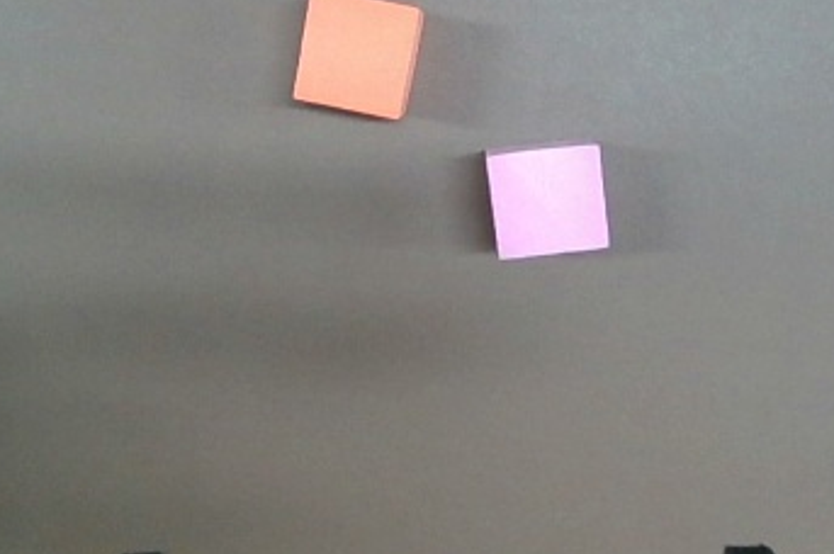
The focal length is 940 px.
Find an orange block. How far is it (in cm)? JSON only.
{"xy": [363, 40], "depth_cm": 50.7}
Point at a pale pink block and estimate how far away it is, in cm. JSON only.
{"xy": [545, 190], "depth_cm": 52.1}
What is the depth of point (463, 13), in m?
0.567
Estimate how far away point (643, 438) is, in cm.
60.6
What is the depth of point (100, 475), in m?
0.602
